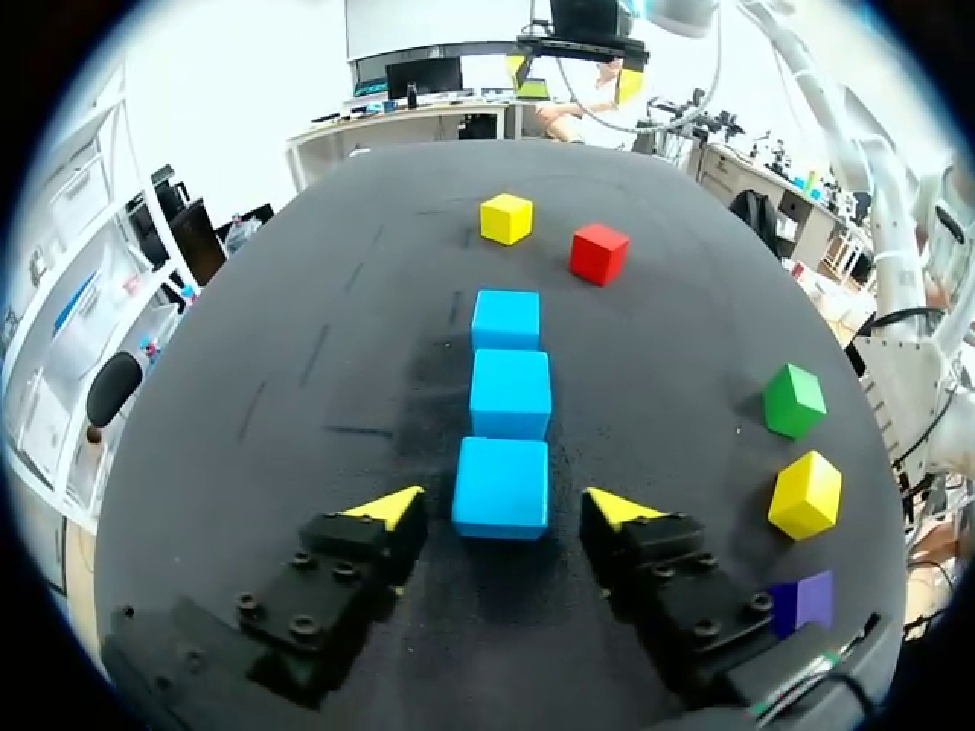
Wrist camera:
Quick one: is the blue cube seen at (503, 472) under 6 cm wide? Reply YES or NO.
YES

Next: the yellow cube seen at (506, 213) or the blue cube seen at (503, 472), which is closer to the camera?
the blue cube

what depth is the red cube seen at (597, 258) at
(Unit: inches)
7.8 in

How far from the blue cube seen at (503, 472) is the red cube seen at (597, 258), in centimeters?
15.9 cm

